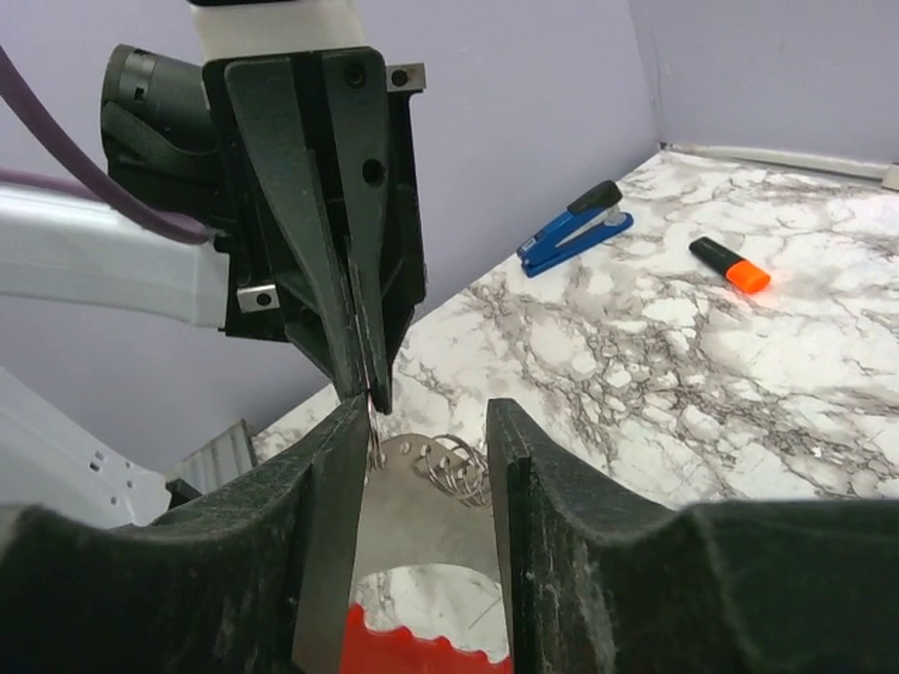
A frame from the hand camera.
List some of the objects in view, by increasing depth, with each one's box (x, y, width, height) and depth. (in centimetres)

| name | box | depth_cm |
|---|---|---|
| orange highlighter | [690, 237, 81, 56] | 53.4 |
| blue stapler | [517, 181, 117, 96] | 68.3 |

